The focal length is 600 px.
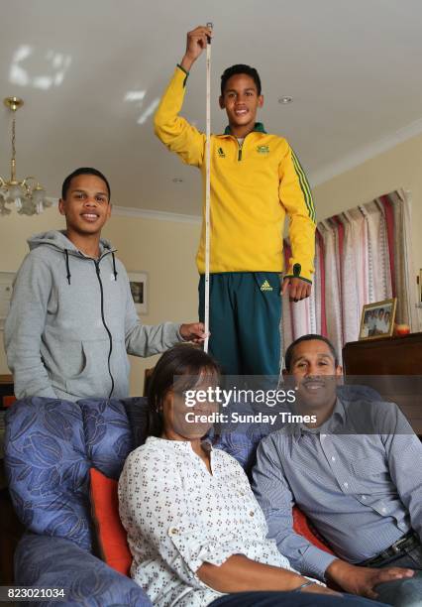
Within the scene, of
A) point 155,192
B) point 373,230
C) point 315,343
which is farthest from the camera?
point 155,192

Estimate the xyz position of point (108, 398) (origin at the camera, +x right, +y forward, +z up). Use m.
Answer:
(-0.34, 2.03, -0.32)

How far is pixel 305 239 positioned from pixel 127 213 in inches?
165

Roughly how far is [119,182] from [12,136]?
122 cm

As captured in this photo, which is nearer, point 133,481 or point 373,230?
point 133,481

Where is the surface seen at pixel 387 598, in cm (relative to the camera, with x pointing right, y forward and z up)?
(43, 148, -72)

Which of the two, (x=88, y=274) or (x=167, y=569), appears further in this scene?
(x=88, y=274)

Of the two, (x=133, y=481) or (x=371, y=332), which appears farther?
(x=371, y=332)

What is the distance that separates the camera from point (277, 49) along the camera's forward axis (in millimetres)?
3555

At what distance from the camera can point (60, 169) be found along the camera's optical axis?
5.38 m

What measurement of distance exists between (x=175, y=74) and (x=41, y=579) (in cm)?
201

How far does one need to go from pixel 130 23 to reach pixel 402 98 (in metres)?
1.98

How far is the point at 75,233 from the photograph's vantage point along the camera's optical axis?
2158mm

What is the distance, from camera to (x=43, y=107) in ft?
13.9

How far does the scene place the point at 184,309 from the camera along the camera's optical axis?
267 inches

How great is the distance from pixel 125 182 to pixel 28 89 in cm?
178

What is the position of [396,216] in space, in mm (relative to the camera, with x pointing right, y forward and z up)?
(1414, 4586, 660)

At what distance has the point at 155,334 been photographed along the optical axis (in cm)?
220

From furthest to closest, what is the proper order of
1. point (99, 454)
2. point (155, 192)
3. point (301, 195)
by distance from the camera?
point (155, 192), point (301, 195), point (99, 454)

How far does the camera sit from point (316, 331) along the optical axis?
5.43m

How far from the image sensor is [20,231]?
19.6ft

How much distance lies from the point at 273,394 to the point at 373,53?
95.7 inches

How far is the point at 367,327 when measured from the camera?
4.48m
